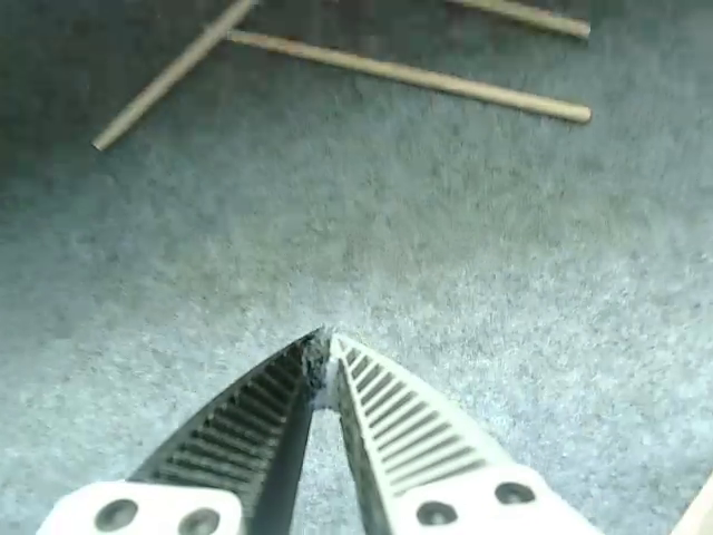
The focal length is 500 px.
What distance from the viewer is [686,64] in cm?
23.2

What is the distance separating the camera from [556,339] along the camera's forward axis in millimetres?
230

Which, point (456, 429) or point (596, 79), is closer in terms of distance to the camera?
point (456, 429)

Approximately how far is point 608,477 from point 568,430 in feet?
0.084

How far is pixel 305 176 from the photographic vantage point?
0.250m

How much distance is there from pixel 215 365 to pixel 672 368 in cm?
21.1

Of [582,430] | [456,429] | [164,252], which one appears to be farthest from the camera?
[164,252]

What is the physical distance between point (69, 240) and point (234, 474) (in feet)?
0.740

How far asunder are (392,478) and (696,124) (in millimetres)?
232

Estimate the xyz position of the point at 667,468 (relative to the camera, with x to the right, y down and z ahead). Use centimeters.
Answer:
(13.6, 8.8, 21.9)

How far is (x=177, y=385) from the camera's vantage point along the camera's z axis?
0.249m

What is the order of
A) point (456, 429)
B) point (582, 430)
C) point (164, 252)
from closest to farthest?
point (456, 429)
point (582, 430)
point (164, 252)

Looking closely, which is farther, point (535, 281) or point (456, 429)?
point (535, 281)

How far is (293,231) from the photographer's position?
0.249m

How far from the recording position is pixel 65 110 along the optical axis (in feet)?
0.878

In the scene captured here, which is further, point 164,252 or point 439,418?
point 164,252

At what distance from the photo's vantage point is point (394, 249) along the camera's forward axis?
0.242m

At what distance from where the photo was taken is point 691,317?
0.224 m

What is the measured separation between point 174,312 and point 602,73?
0.775 feet

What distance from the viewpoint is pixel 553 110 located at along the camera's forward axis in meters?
0.237

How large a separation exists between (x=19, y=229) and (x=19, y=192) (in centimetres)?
2.0

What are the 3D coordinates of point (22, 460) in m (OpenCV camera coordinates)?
(-0.170, 0.098, 0.255)

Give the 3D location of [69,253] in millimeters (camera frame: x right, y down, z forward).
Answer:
(-149, -7, 262)
